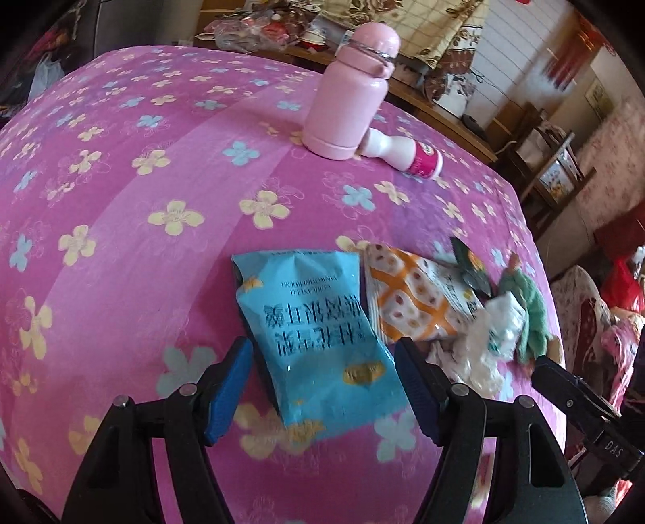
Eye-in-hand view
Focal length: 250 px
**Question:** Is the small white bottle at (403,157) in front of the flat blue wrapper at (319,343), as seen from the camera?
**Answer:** no

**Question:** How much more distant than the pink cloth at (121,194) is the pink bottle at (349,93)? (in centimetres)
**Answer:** 3.9

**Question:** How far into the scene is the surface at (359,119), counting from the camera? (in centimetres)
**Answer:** 21.6

